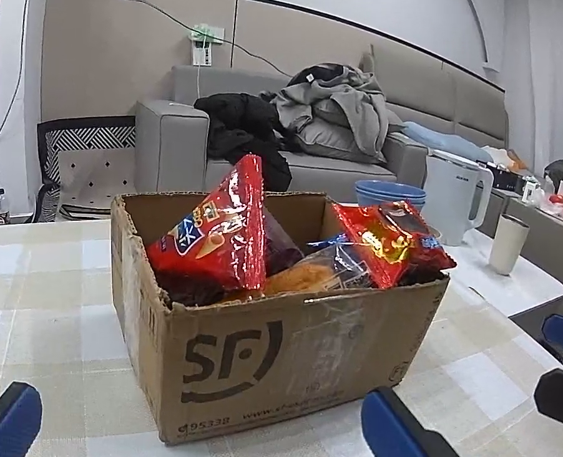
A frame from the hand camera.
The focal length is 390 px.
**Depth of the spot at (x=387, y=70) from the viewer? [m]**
3.136 m

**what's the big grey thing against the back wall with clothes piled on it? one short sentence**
It's a grey sofa.

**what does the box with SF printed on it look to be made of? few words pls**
Brown corrugated cardboard

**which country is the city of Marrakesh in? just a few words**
Morocco, in North Africa

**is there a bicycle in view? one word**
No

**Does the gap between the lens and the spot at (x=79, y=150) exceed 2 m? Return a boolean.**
True

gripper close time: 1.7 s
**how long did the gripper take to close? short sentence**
The gripper took 1.7 s to close.

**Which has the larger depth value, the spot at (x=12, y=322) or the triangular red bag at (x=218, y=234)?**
The spot at (x=12, y=322)

